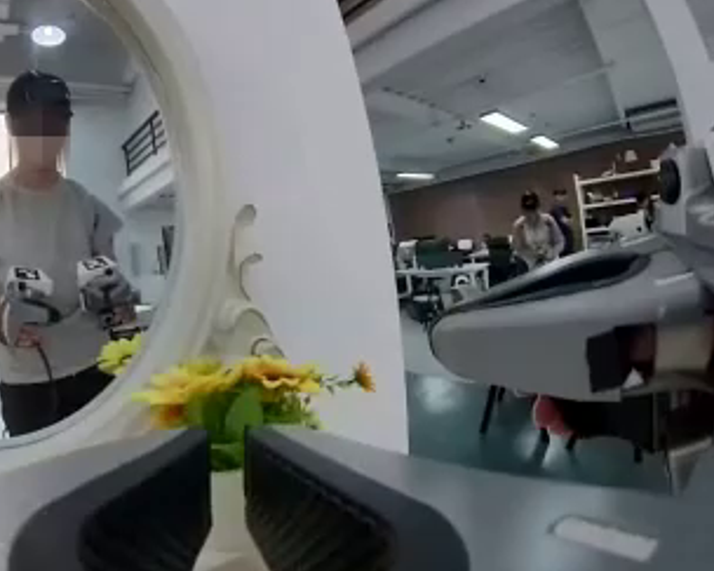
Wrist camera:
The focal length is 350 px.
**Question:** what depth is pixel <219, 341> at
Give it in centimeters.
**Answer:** 38.8cm

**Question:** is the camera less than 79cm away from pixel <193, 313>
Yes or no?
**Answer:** yes

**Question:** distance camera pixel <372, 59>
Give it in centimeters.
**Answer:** 278.0cm

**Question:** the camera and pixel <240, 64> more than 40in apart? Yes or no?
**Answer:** no

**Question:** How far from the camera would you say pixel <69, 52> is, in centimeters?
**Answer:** 26.1cm

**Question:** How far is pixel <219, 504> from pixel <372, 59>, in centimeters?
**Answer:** 327.7cm

